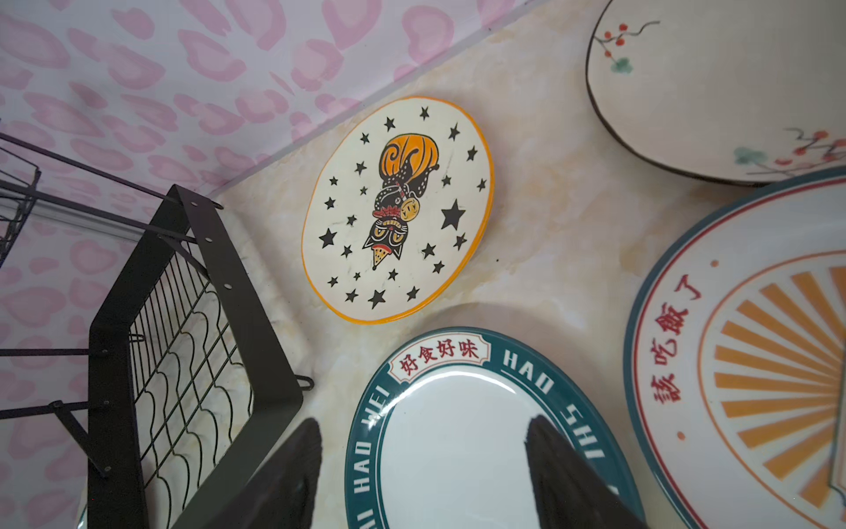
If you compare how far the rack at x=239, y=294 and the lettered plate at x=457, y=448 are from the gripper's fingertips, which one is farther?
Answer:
rack
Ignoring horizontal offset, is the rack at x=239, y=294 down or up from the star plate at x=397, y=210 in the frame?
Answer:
down
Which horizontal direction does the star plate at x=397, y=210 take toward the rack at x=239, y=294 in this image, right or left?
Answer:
left
